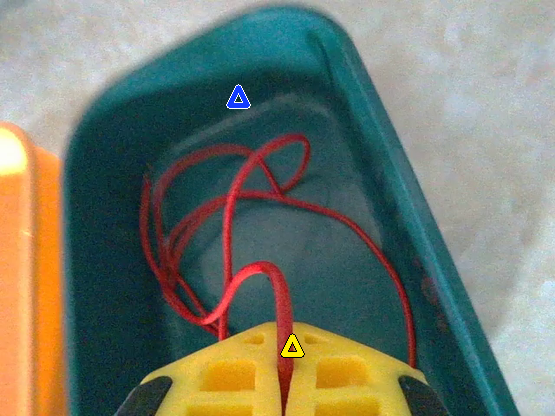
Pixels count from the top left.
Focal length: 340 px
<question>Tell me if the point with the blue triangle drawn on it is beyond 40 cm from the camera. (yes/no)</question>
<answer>No</answer>
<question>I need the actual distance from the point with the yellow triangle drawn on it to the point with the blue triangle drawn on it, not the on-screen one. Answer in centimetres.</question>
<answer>~17.6 cm</answer>
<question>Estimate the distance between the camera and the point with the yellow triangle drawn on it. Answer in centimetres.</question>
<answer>~7.1 cm</answer>
